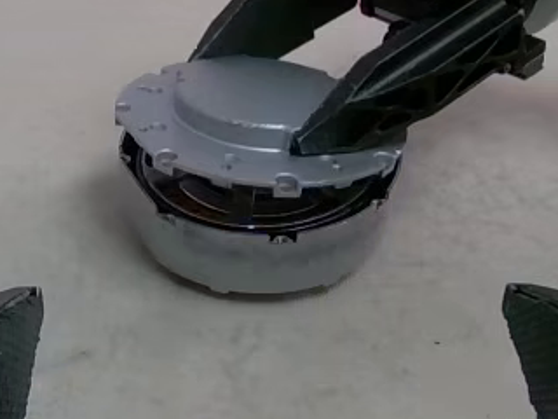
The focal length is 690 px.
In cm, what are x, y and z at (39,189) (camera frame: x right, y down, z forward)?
(-8.6, -0.7, 24.0)

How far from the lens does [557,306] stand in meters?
0.093

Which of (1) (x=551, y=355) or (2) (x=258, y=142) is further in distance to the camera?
(2) (x=258, y=142)

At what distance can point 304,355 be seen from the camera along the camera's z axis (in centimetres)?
19.5

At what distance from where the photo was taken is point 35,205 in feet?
0.763

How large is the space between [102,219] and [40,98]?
92 millimetres

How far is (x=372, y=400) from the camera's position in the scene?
185 mm

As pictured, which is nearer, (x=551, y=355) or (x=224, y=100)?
(x=551, y=355)

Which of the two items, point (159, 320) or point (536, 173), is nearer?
point (159, 320)

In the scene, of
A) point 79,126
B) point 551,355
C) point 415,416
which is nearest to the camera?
point 551,355

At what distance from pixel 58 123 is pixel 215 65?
0.084 m

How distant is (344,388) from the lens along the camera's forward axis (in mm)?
187

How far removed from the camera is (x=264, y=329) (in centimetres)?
20.1

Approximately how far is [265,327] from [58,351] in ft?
0.197

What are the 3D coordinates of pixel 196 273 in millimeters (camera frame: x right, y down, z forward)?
(-25, 20, 207)

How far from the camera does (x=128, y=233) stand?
0.226 m

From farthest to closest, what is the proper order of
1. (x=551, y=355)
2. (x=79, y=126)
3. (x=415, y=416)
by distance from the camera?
(x=79, y=126), (x=415, y=416), (x=551, y=355)

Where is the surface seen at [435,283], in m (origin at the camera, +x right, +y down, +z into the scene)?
(0.050, 0.024, 0.228)

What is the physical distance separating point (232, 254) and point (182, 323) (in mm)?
25

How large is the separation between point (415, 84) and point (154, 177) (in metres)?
0.078

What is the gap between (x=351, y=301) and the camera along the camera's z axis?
0.215m

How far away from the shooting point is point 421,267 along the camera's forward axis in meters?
0.233
